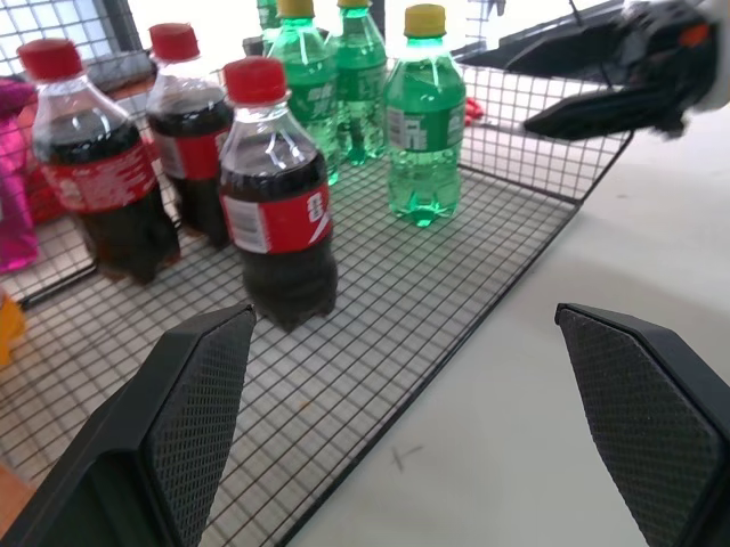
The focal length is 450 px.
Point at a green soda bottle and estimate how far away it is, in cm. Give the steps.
Pixel: (424, 88)
Edges: (387, 115), (463, 115)
Apparent size = 463 − 387 = 76 px
True size ≈ 5.5 cm
Depth = focal length × true size ÷ apparent size = 450 × 5.5 ÷ 76 = 32.6 cm
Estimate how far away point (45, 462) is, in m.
0.230
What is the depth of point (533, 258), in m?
0.332
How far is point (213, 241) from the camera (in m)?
0.354
